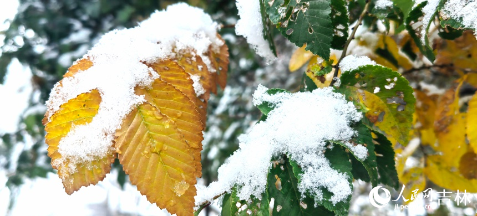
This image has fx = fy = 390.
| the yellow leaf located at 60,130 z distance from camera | 0.178 meters |
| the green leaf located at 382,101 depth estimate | 0.209 meters |
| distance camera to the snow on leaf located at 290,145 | 0.186 meters |
